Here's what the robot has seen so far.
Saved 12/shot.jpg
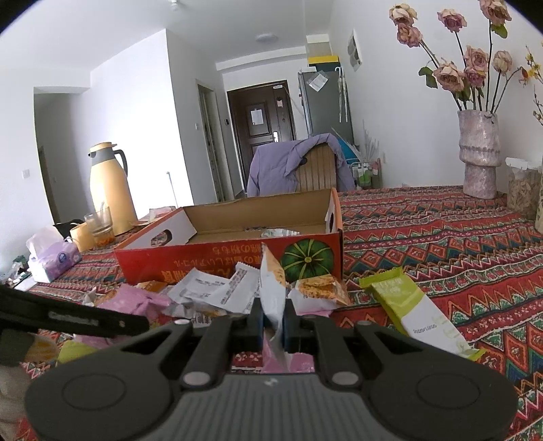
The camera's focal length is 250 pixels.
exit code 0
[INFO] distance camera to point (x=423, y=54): 73.7 centimeters
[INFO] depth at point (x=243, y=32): 263.8 centimeters
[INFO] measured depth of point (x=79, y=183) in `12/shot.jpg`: 290.9 centimeters
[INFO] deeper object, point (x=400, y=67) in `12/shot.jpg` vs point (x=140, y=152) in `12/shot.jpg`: point (x=140, y=152) in `12/shot.jpg`
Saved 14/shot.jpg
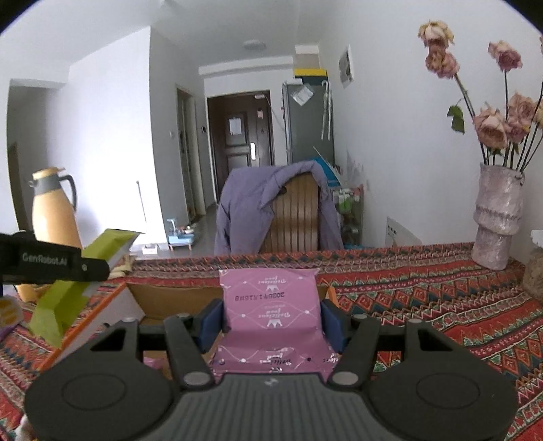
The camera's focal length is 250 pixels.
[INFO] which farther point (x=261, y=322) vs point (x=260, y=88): point (x=260, y=88)
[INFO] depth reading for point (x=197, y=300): 36.0 centimeters
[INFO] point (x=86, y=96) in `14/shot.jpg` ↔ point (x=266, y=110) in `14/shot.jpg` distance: 309.6 centimeters
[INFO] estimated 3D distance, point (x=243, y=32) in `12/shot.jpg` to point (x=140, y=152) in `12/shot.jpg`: 226.2 centimeters
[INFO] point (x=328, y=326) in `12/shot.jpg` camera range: 8.7 centimeters
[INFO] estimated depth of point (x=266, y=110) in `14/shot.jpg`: 415.9 centimeters
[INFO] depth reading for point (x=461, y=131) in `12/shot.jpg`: 49.4 centimeters
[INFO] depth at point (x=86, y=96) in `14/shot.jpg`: 204.8 centimeters
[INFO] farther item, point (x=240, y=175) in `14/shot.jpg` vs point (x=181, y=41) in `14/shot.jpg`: point (x=181, y=41) in `14/shot.jpg`
